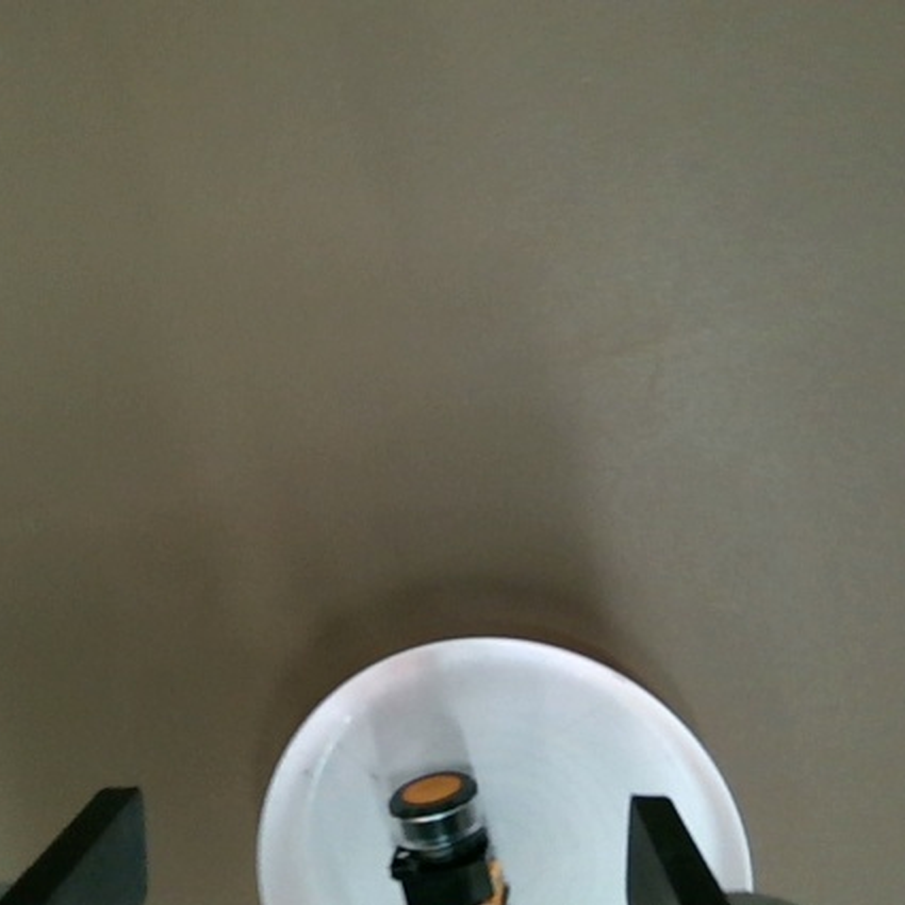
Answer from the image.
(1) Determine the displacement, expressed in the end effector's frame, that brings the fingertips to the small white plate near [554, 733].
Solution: Right 5.3 centimeters, down 4.0 centimeters, forward 14.5 centimeters.
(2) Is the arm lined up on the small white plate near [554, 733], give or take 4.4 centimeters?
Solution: Nope.
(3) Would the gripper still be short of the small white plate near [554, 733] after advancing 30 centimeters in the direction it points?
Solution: Nope.
